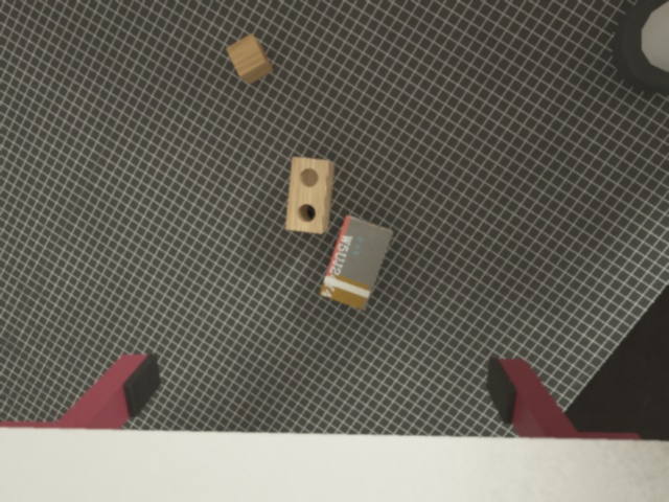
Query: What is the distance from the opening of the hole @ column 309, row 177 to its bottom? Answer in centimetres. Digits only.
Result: 1.3
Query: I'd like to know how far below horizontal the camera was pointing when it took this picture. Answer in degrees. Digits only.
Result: 80
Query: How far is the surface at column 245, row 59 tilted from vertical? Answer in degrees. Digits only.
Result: 90
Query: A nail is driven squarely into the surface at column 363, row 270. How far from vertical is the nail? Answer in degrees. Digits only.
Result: 0
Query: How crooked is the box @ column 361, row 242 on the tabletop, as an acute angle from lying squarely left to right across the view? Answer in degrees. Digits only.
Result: 71
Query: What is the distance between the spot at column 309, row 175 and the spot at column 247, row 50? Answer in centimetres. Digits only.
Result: 13.4
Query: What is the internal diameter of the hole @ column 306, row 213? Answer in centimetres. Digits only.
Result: 1.8
